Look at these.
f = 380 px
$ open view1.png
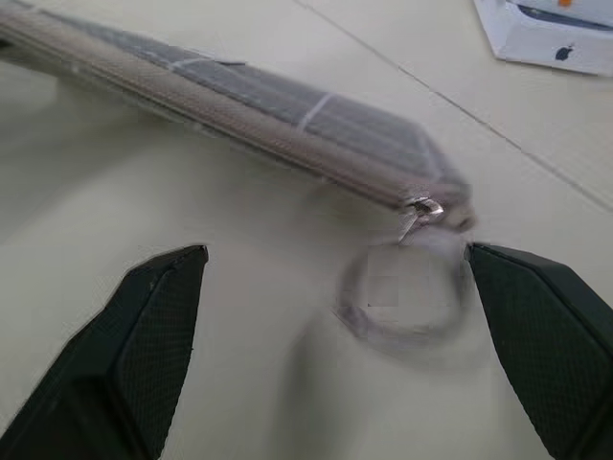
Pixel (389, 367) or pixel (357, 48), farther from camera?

pixel (357, 48)

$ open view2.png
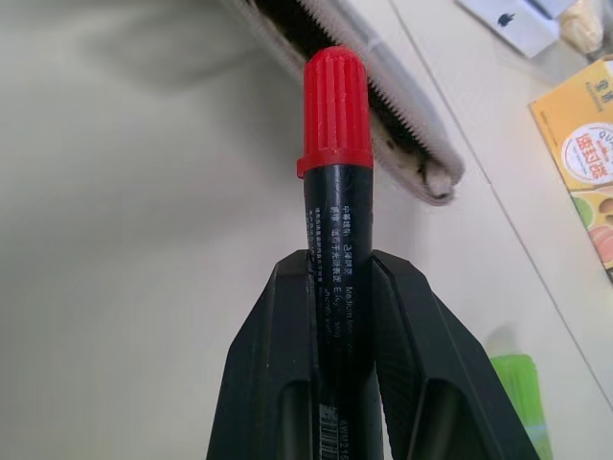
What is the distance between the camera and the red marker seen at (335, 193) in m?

0.087

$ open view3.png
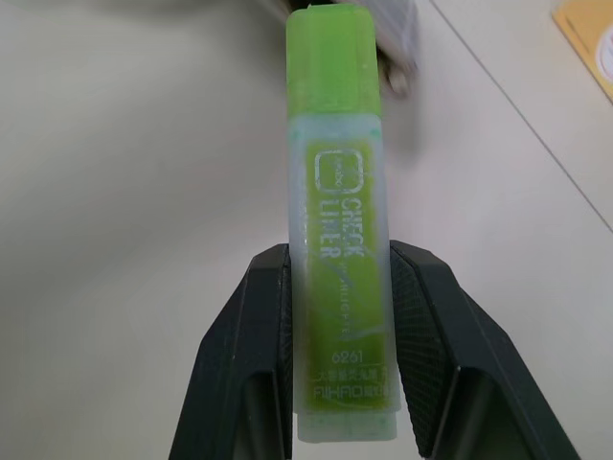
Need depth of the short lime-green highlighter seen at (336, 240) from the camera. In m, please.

0.084

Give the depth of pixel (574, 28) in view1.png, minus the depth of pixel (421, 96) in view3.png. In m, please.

0.044

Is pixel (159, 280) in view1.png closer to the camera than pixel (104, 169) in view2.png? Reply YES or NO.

YES

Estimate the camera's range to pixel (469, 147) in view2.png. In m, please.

0.274

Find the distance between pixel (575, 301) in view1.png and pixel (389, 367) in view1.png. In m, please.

0.076

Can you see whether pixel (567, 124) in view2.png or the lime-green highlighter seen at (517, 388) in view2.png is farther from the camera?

pixel (567, 124) in view2.png

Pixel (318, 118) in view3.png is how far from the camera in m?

0.091

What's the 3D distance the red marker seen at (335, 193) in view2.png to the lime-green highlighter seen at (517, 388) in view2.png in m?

0.201

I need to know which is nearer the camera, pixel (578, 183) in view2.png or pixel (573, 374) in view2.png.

pixel (573, 374) in view2.png

